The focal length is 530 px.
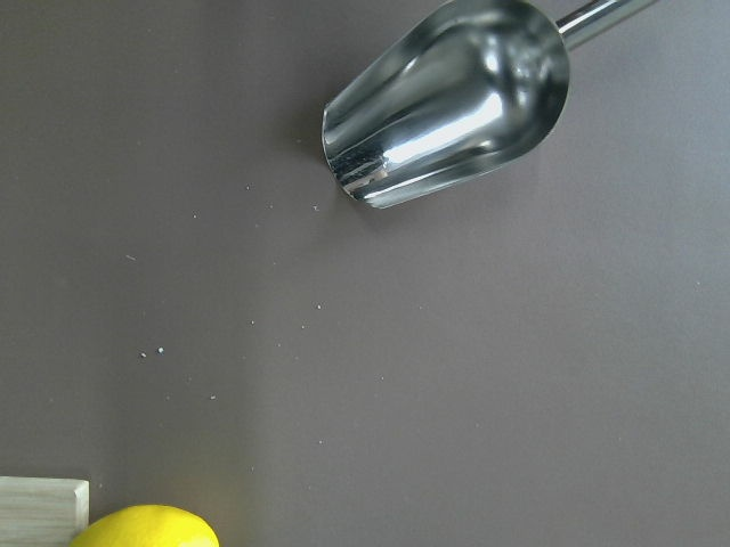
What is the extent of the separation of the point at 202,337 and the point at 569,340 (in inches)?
9.46

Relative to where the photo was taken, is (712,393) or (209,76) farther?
(712,393)

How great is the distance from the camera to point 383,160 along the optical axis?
31.8 centimetres

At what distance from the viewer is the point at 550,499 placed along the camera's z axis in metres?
0.354

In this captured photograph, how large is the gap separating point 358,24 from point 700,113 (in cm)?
23.4

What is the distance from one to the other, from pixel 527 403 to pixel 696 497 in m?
0.137

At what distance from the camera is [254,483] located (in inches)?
13.48

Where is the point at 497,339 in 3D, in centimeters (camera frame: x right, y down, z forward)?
(8.7, 4.4, 34.8)

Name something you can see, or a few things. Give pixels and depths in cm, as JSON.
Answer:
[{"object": "metal scoop", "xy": [452, 103], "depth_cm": 30.9}]

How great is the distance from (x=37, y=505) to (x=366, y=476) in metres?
0.207

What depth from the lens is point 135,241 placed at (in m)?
0.332

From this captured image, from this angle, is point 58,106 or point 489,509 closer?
point 58,106

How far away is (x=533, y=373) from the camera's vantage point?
13.78 inches

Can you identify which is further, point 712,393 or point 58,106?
point 712,393

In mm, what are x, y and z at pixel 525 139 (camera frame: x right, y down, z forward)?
(93, -78, 310)

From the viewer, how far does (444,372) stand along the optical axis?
1.137 feet

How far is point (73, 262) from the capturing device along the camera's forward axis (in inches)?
13.00

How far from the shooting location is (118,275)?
33.2 cm
